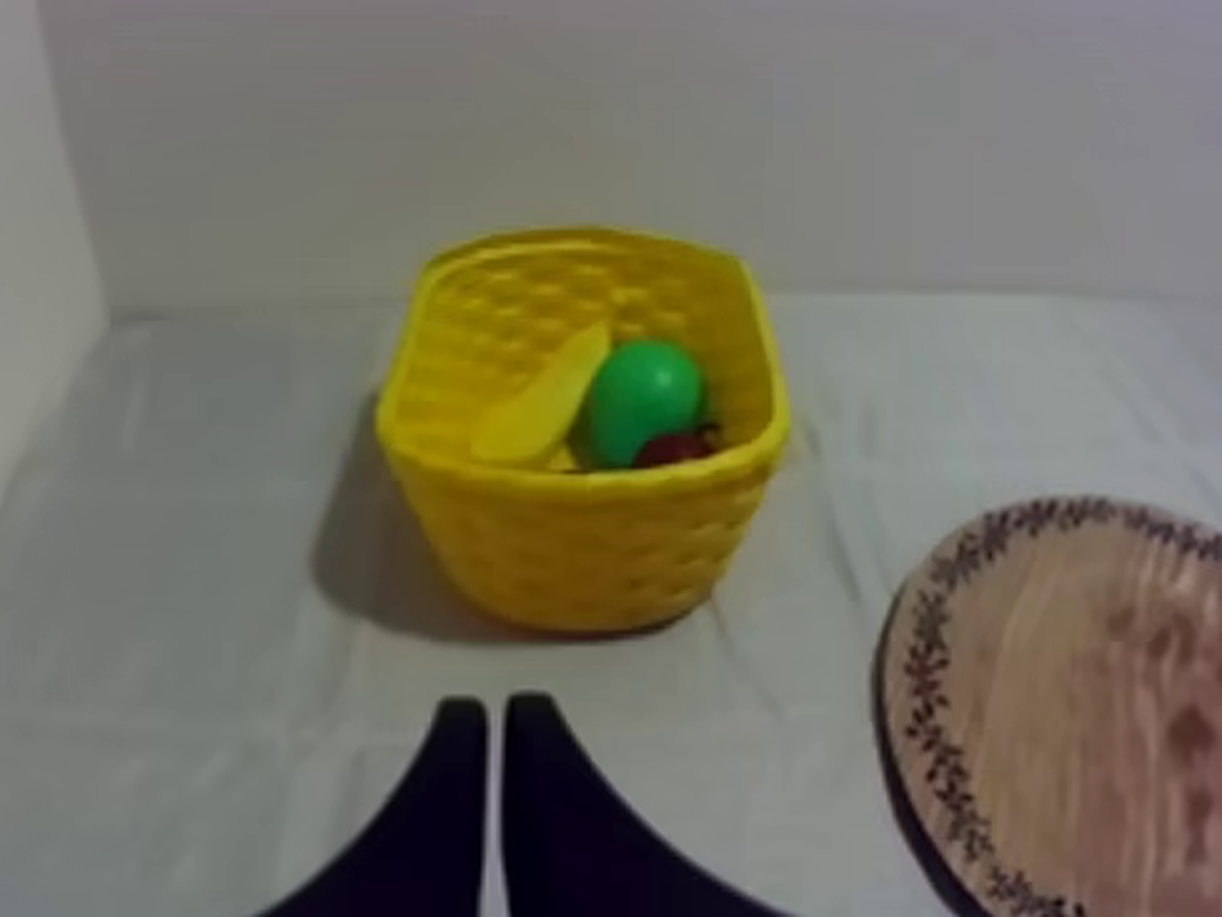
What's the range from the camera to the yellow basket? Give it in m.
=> 0.421
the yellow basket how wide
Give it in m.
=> 0.180
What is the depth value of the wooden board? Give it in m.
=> 0.402
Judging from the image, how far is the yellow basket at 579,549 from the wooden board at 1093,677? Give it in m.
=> 0.271
